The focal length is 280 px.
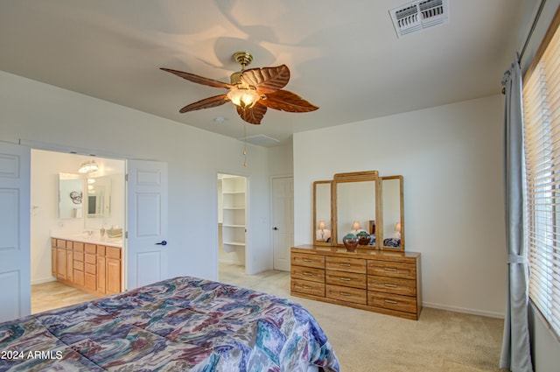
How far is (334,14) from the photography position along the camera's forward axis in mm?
1930

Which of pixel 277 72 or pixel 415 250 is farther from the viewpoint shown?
pixel 415 250

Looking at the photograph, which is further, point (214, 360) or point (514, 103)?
point (514, 103)

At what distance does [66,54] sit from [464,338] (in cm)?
456

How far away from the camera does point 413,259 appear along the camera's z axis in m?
3.45

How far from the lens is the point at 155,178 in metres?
3.85

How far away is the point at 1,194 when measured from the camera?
255cm

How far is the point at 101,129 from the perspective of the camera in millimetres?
3377

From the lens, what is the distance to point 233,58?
2432 millimetres

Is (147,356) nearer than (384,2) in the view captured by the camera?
Yes

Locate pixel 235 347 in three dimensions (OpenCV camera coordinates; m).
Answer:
(-0.21, 0.78, 1.37)

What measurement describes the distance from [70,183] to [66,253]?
141cm

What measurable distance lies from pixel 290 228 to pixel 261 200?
841mm

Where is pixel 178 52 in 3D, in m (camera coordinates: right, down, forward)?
(-0.84, -1.11, 2.35)

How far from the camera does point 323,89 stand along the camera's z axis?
314 centimetres

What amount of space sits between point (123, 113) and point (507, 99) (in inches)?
160

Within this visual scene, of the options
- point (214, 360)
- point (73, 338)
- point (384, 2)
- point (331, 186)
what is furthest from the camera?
point (331, 186)

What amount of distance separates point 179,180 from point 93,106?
1.47 meters

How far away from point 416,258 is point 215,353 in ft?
9.73

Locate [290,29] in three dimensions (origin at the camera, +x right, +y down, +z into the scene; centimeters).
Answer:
(8, -114, 207)

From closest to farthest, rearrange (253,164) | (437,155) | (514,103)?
(514,103) < (437,155) < (253,164)

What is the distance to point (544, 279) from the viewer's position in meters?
1.88

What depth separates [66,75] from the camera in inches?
108
